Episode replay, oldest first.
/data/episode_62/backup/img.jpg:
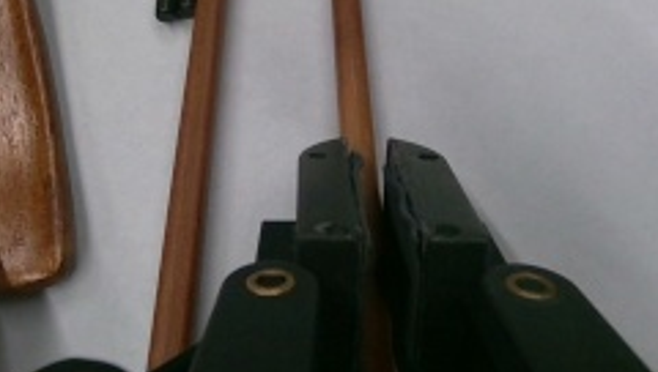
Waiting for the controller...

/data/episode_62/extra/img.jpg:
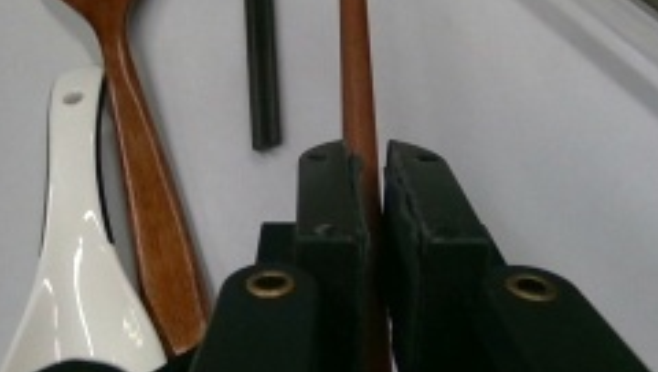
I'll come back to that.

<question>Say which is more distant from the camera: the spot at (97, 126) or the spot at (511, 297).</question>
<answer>spot at (97, 126)</answer>
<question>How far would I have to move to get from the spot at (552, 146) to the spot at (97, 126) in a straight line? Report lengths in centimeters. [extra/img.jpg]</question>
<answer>12.9</answer>
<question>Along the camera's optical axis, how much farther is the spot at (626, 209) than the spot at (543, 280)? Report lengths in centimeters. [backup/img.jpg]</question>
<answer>4.1</answer>
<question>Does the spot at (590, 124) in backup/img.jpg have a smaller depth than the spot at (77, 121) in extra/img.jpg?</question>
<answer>Yes</answer>
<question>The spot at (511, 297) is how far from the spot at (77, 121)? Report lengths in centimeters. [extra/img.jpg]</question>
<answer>13.6</answer>
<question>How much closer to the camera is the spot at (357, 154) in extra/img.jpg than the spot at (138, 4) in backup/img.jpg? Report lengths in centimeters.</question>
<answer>3.1</answer>
